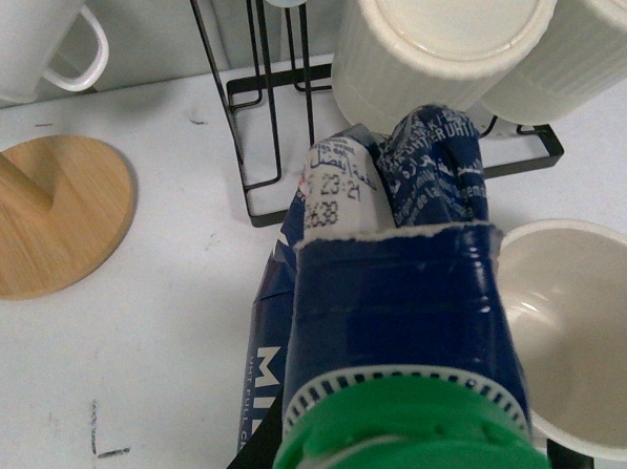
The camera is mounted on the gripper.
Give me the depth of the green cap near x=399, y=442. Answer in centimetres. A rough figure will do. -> 5
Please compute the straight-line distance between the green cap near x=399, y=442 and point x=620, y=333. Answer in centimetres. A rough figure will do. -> 22
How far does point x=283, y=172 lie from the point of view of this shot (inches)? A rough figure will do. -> 12
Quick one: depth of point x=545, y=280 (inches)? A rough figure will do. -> 9
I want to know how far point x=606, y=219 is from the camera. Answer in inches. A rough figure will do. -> 11
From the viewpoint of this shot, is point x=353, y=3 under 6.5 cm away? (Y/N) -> N.
